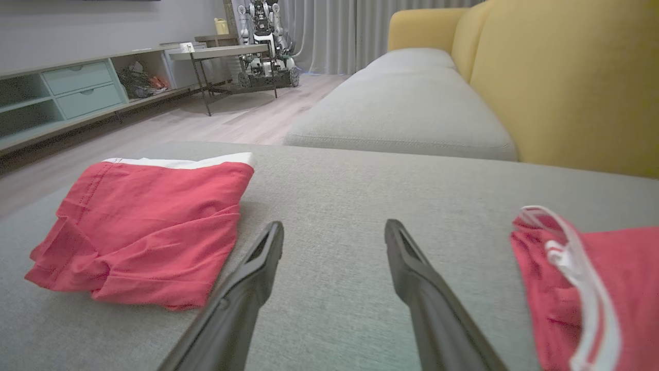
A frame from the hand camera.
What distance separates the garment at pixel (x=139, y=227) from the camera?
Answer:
222 millimetres.
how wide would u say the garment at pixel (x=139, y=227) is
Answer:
160 millimetres.
